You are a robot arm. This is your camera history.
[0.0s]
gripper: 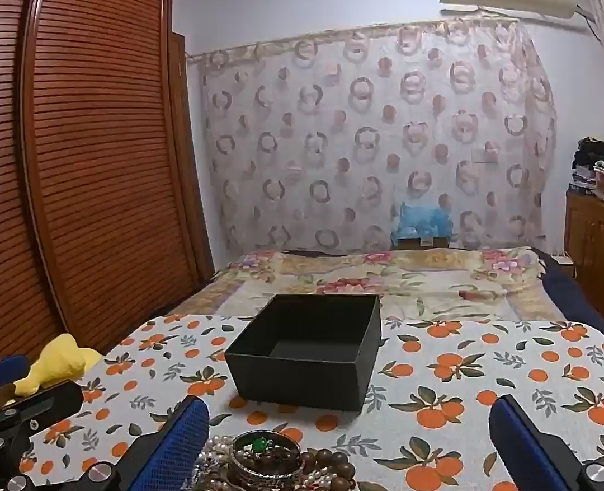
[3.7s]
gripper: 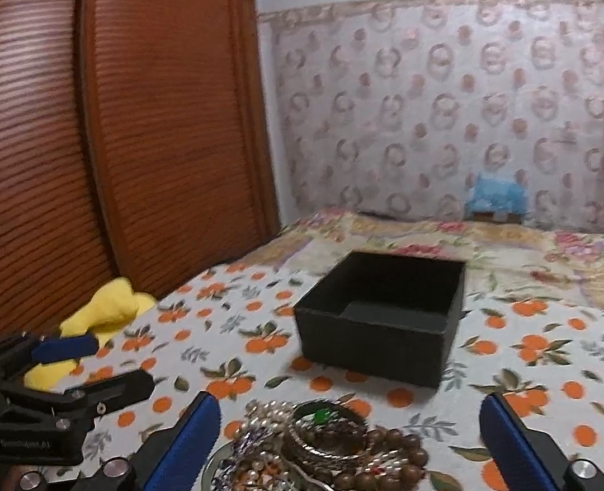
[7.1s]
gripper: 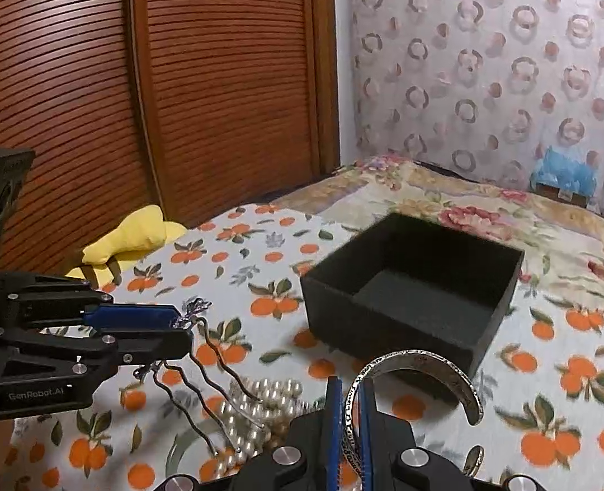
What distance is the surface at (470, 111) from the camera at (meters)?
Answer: Around 1.77 m.
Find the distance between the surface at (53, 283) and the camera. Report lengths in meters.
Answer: Roughly 0.18 m.
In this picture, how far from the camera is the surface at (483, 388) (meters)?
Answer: 0.20 m, roughly.
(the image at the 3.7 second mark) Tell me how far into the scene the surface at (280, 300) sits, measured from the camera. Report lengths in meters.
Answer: Estimated at 0.42 m.
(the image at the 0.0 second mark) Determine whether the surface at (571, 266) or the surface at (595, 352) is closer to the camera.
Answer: It's the surface at (595, 352).
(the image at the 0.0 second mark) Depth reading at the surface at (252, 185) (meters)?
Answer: The depth is 2.36 m.
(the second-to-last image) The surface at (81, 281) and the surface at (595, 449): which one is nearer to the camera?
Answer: The surface at (595, 449) is closest.
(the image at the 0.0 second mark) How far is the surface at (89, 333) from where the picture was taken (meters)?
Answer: Approximately 0.90 m.
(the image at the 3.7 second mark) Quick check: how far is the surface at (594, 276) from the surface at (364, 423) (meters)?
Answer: 1.12 m or so.
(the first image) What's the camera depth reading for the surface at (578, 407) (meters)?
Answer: That's 0.21 m.
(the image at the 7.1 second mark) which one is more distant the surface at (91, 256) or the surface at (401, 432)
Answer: It would be the surface at (91, 256).
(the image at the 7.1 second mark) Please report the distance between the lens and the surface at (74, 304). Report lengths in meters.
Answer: The depth is 0.17 m.
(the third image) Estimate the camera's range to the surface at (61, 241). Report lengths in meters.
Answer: The surface at (61, 241) sits about 0.74 m away.
